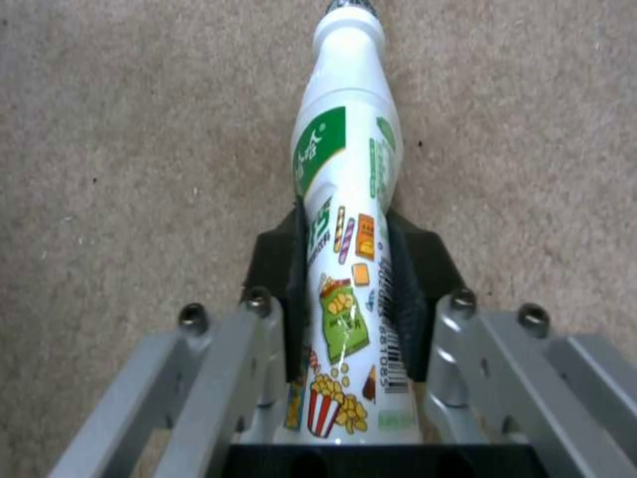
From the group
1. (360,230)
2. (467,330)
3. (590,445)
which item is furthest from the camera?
(360,230)

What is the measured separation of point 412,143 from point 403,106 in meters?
0.020

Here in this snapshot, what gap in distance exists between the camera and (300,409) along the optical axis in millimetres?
94

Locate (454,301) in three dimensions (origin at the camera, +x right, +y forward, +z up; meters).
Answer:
(0.035, 0.083, -0.012)

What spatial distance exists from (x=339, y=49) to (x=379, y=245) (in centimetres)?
7.7

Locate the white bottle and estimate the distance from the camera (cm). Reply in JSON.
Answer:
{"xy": [345, 220], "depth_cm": 11.2}

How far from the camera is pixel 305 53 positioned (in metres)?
0.211

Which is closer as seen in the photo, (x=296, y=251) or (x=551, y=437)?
(x=551, y=437)

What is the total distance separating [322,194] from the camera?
0.120 meters

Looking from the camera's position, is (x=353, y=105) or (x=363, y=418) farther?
(x=353, y=105)

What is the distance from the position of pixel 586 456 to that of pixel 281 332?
0.206 ft

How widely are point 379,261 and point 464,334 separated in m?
0.034

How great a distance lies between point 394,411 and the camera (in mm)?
91

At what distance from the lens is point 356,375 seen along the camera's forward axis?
93mm

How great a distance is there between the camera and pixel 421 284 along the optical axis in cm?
9.1

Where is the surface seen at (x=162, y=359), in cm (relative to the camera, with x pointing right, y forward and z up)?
(-3.5, 7.2, -2.0)

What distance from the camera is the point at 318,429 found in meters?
0.090

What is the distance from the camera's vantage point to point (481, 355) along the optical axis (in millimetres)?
74
